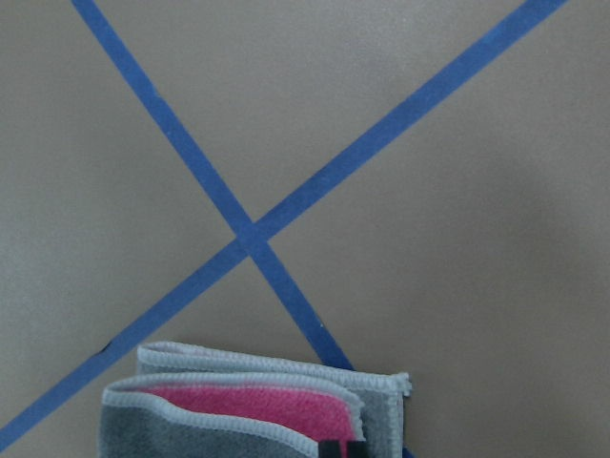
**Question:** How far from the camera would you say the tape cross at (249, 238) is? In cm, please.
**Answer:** About 19.5 centimetres from the camera.

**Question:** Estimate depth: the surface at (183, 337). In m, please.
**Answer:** 0.203 metres from the camera.

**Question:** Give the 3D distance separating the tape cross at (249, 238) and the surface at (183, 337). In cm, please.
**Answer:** About 5.6 centimetres apart.

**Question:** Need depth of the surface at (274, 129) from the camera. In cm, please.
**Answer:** Roughly 19.4 centimetres.

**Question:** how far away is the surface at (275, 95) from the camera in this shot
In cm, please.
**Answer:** Estimated at 19.4 centimetres.

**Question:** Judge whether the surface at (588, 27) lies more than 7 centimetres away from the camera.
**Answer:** Yes

